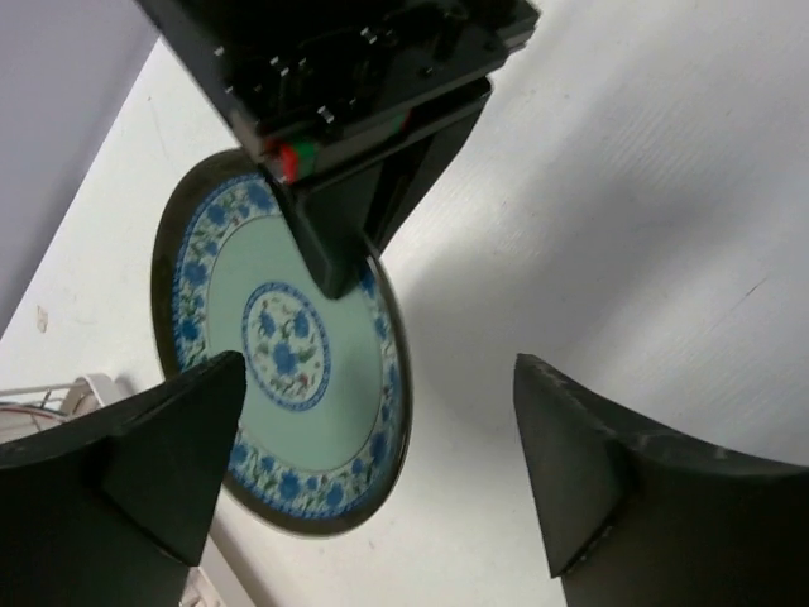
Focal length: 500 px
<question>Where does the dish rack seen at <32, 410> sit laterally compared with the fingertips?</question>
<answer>31 cm left</answer>
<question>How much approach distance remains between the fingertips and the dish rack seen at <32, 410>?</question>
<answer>~12 cm</answer>
